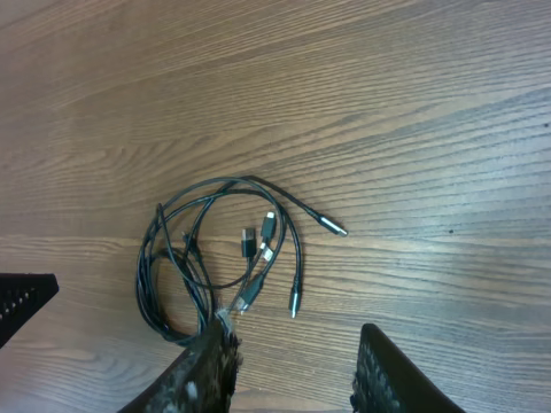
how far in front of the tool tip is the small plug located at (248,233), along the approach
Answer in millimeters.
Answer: Roughly 286 millimeters.
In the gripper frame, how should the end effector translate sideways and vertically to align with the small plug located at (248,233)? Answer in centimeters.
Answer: Go 6.1 centimeters left and 12.7 centimeters down.
